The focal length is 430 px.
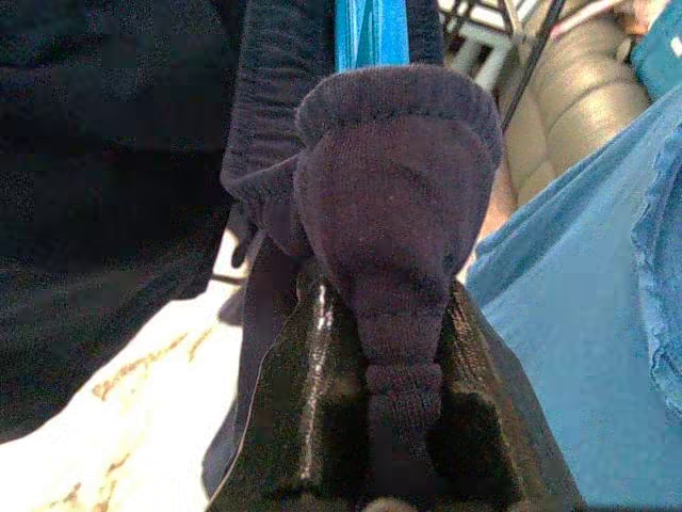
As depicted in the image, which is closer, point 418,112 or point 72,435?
point 418,112

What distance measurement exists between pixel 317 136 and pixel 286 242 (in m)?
0.042

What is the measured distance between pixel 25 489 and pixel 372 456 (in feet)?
2.768

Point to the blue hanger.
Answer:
(372, 32)

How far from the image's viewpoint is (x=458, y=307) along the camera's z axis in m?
0.067

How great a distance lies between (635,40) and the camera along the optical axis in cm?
98.0

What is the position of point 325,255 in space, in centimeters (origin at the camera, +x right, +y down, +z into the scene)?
(-0.2, 0.0, 6.4)

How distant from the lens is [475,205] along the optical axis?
65 mm

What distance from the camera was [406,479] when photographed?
0.061 meters

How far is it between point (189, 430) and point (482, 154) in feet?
2.696

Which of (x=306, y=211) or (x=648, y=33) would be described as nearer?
(x=306, y=211)

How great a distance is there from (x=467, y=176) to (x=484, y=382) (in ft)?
0.096

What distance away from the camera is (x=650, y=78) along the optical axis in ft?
2.891

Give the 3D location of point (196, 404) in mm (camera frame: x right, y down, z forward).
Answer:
(-261, 276, 787)

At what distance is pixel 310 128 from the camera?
6.5cm

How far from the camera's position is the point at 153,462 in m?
0.723

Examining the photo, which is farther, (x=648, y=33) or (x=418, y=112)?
(x=648, y=33)

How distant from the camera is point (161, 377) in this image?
798 mm
